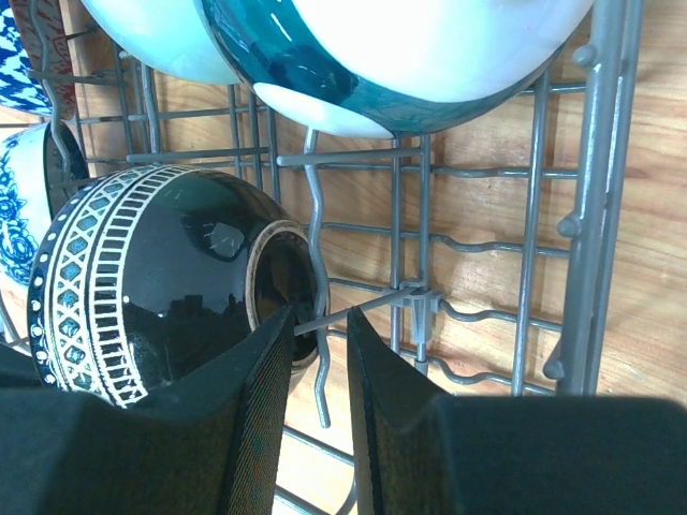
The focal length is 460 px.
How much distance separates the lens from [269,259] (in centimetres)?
16.3

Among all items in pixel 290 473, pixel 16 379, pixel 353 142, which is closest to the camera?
pixel 16 379

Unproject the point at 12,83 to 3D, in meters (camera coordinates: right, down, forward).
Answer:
(-0.175, -0.092, 0.238)

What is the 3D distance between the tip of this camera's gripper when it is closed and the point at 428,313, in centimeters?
7.6

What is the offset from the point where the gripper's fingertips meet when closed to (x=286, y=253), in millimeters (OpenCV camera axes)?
(-13, -20, 20)

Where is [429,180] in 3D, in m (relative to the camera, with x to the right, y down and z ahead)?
(0.036, -0.032, 0.196)

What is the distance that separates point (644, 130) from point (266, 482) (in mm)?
155

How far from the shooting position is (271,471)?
10.5cm

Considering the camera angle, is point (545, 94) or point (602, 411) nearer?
point (602, 411)

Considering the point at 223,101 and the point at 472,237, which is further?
the point at 223,101

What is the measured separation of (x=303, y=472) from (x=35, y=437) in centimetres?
29.1

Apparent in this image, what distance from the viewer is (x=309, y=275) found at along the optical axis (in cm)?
17.7

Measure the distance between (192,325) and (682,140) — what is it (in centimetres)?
16.5

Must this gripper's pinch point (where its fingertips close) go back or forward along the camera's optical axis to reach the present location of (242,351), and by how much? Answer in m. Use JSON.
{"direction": "back", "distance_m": 0.046}

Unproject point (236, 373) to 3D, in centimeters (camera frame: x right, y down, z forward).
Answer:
(-2.0, 2.2, 8.8)

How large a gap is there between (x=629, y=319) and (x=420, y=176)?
9.5 centimetres

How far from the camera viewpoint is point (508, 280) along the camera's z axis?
18.8cm

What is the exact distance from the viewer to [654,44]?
144mm

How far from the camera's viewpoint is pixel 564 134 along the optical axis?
0.538ft

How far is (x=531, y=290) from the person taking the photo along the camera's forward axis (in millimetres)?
181

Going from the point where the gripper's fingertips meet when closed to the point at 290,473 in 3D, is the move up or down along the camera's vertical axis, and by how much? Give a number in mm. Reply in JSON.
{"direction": "down", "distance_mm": 123}

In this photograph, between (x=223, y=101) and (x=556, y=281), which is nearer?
(x=556, y=281)

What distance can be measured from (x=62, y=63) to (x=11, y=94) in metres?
0.032

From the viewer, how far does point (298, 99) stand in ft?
0.376

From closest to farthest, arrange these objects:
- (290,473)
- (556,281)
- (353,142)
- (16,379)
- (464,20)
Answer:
1. (464,20)
2. (16,379)
3. (556,281)
4. (353,142)
5. (290,473)

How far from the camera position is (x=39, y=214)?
247 millimetres

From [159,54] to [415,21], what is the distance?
0.122 m
